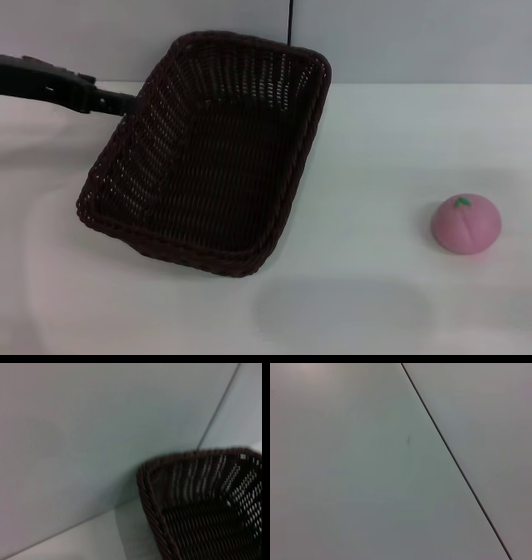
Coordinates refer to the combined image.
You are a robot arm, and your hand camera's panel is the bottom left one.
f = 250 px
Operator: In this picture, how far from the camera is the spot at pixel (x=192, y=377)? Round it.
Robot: 27 centimeters
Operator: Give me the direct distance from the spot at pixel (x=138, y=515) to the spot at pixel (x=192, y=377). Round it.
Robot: 24 centimeters
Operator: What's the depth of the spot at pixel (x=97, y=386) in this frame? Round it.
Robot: 21 centimeters
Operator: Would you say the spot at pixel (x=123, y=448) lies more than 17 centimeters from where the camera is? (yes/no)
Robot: yes
